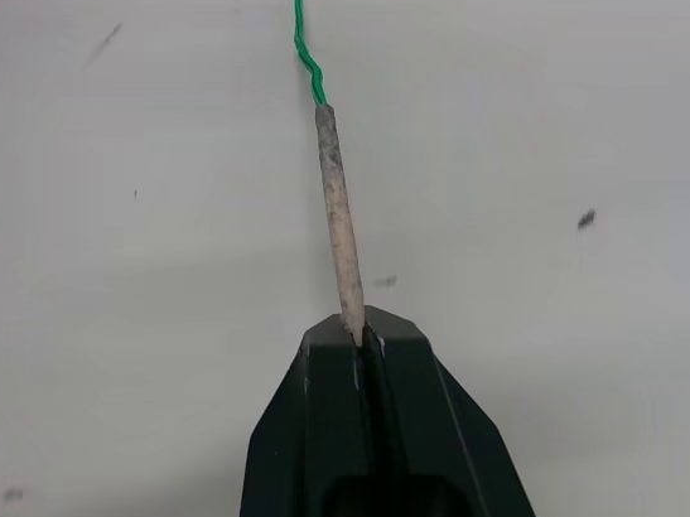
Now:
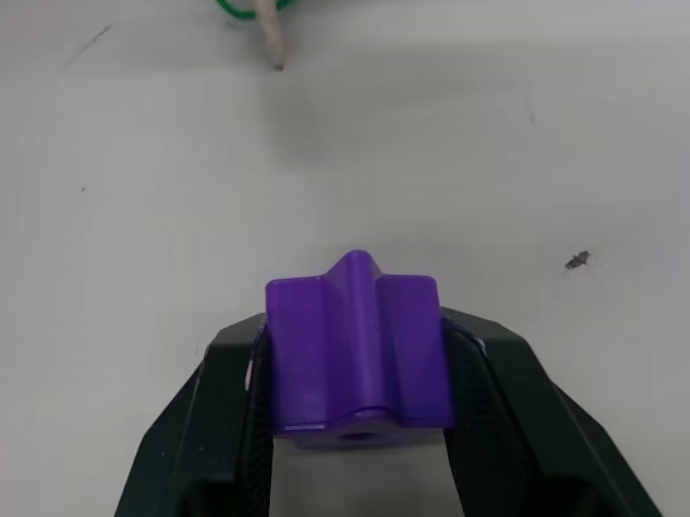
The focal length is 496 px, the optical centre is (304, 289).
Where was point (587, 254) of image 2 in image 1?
[594, 212]
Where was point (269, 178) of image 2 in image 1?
[310, 172]
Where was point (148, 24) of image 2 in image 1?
[156, 27]
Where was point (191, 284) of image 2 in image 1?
[263, 278]
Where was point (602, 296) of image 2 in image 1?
[608, 249]
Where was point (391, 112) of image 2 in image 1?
[406, 100]
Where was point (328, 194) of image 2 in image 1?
[367, 182]
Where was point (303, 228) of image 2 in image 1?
[351, 216]
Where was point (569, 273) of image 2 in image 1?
[580, 231]
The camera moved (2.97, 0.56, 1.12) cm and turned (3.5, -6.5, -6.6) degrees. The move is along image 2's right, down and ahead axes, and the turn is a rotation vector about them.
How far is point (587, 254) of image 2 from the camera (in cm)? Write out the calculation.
In image 1: (594, 212)
Lens distortion: small
With the camera's turn undone = (594, 212) rotated by (-3.5, 6.5, 6.6) degrees = (679, 277)
Shift in x = 679 - 587 = 92 px
Pixels from centre = 679 - 304 = 375 px
Depth = (focal length · move right - pixels from centre · move ahead) / shift = (496 · 2.97 - 375 · 1.12) / 92 = (1473.12 - 420) / 92 = 1053.12 / 92 = 11.4 cm
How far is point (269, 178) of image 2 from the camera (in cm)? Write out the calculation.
In image 1: (310, 172)
Lens distortion: small
With the camera's turn undone = (310, 172) rotated by (-3.5, 6.5, 6.6) degrees = (378, 207)
Shift in x = 378 - 269 = 109 px
Pixels from centre = 378 - 304 = 74 px
Depth = (focal length · move right - pixels from centre · move ahead) / shift = (496 · 2.97 - 74 · 1.12) / 109 = (1473.12 - 82.88) / 109 = 1390.24 / 109 = 12.8 cm
